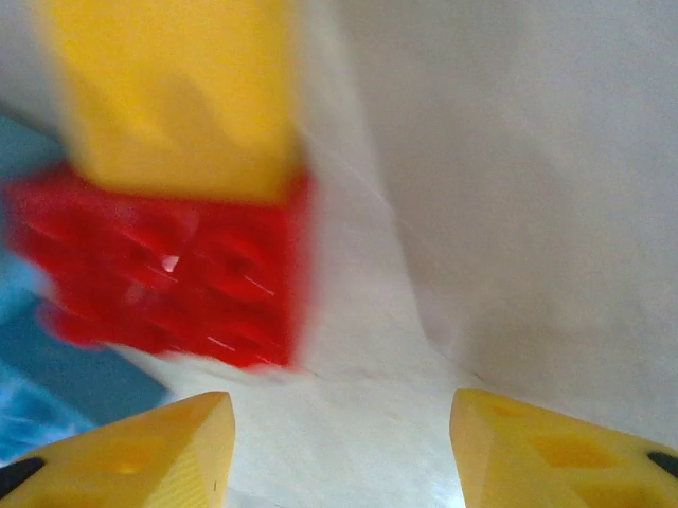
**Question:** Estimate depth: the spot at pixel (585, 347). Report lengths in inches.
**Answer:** 3.4 in

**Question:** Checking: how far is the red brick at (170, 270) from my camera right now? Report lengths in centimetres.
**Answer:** 7.0 cm

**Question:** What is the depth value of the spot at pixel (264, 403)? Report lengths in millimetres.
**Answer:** 112 mm

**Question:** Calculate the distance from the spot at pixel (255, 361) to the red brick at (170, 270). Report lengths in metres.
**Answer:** 0.022 m

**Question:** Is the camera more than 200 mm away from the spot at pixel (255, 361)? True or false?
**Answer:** false

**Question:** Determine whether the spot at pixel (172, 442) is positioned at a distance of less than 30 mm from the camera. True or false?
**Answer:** false

